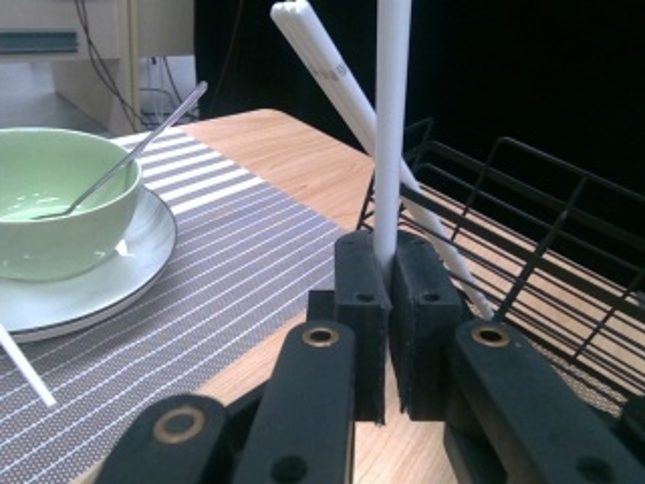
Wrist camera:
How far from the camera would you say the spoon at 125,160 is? The spoon at 125,160 sits about 307 mm away.
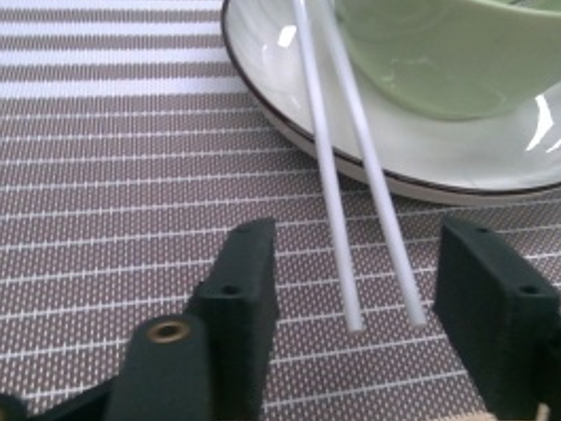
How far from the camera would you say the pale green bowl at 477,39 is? The pale green bowl at 477,39 sits about 146 mm away.
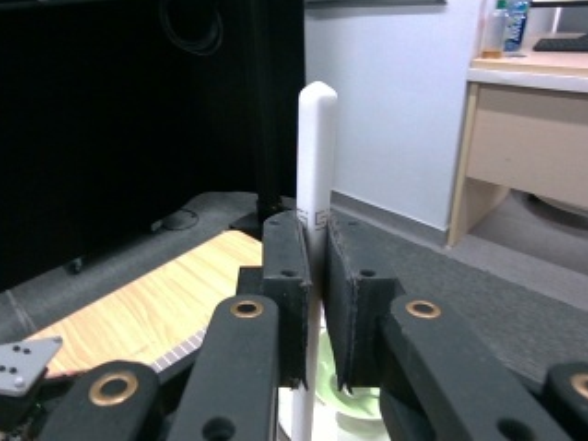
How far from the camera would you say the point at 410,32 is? The point at 410,32 sits about 1426 mm away.
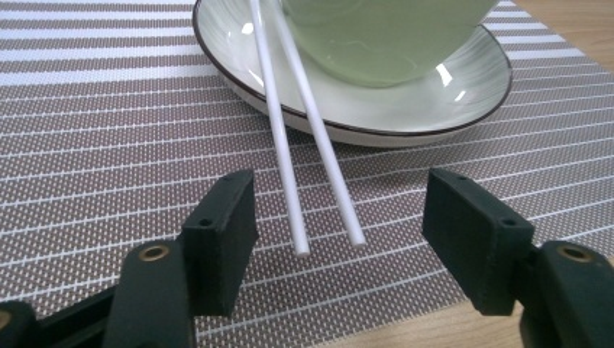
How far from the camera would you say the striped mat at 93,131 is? The striped mat at 93,131 sits about 149 mm away.
